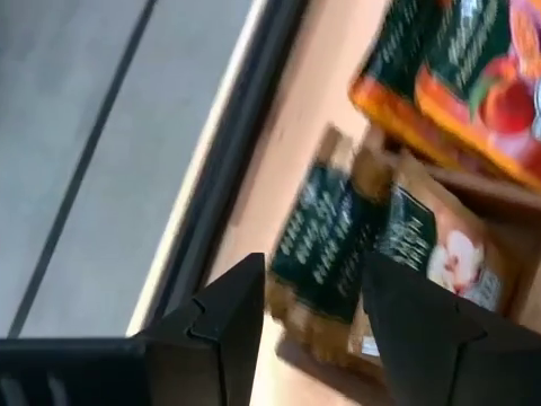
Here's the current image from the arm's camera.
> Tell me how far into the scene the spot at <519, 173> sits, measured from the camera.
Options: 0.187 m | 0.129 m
0.129 m
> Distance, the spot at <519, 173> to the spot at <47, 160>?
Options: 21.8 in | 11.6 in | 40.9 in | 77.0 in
77.0 in
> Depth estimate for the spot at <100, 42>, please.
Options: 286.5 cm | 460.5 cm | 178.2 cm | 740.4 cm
178.2 cm
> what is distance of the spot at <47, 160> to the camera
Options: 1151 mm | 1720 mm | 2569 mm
1720 mm
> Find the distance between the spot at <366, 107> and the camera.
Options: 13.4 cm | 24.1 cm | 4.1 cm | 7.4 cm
13.4 cm
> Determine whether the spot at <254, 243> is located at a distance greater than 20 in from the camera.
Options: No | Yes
No
